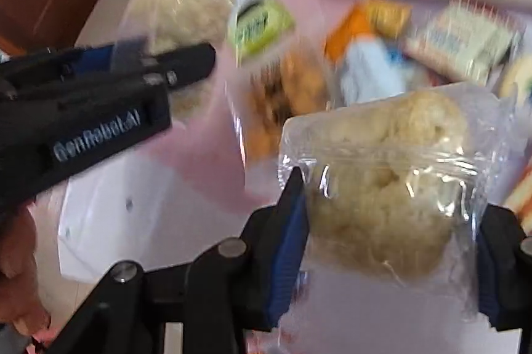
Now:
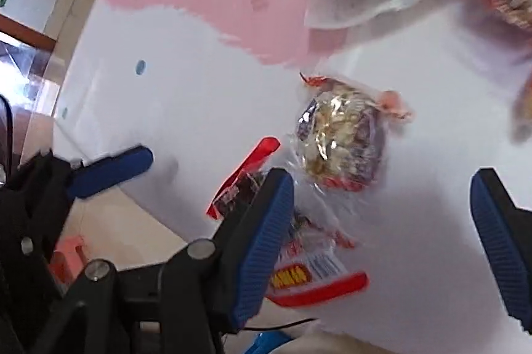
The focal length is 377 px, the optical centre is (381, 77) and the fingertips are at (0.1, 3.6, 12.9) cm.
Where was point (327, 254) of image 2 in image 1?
[276, 345]
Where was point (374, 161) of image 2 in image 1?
[308, 284]
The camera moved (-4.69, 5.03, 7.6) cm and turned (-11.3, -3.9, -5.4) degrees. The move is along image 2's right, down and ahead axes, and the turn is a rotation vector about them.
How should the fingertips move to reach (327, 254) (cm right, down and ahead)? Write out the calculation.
In image 1: (276, 345)
Lens distortion: too large to triangulate
Depth by eye: about 16.3 cm
Right of the camera: about -2.5 cm
Down from the camera: about 8.4 cm
Offset = (right, down, depth) - fingertips = (-2.5, 8.4, 16.3) - (0.1, 3.6, 12.9) = (-2.6, 4.8, 3.4) cm
Would closing now pinch that exact spot? no
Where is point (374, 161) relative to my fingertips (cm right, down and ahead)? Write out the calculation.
In image 1: (308, 284)
Lens distortion: too large to triangulate
Depth by eye: about 18.3 cm
Right of the camera = (x - centre x) * depth / focal length = (374 - 381) * 18.3 / 377 = -0.3 cm
Down from the camera = (y - centre y) * depth / focal length = (161 - 77) * 18.3 / 377 = 4.1 cm
Offset = (right, down, depth) - fingertips = (-0.3, 4.1, 18.3) - (0.1, 3.6, 12.9) = (-0.4, 0.5, 5.4) cm
Would closing now pinch that exact spot? no
